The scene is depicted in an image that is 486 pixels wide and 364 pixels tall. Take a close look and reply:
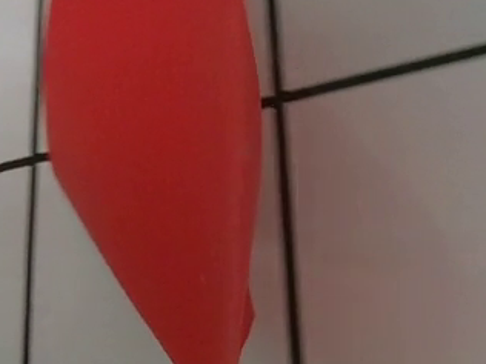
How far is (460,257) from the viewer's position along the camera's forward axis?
0.523 ft

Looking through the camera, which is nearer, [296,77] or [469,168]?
[469,168]

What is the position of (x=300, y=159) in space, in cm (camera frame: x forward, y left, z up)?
(18.6, -1.7, 0.7)

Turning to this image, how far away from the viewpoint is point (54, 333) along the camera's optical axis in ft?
0.672

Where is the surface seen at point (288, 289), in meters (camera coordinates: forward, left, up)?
(0.176, -0.013, -0.031)

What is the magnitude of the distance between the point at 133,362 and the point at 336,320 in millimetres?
68

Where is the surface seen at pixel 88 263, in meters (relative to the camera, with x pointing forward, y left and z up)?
(0.207, 0.053, -0.028)

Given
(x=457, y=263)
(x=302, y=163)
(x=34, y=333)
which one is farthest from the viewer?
(x=34, y=333)

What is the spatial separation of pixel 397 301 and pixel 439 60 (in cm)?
7.0

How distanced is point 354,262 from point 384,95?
5.0 centimetres

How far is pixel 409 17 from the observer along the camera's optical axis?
18.5 centimetres

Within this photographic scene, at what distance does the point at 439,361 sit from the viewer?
154mm

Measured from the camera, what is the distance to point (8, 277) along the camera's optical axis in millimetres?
220

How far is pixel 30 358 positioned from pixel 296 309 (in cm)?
9.9

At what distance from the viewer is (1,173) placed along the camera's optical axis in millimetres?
238

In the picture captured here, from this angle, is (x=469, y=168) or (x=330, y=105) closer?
(x=469, y=168)

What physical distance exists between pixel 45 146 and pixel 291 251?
10.8 cm

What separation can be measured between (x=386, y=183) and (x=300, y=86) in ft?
0.139

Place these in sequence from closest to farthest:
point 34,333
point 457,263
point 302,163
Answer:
point 457,263, point 302,163, point 34,333

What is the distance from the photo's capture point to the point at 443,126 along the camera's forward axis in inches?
6.75

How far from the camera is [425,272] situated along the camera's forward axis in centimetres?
16.2

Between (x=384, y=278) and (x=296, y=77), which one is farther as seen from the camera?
(x=296, y=77)

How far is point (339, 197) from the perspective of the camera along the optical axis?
178mm
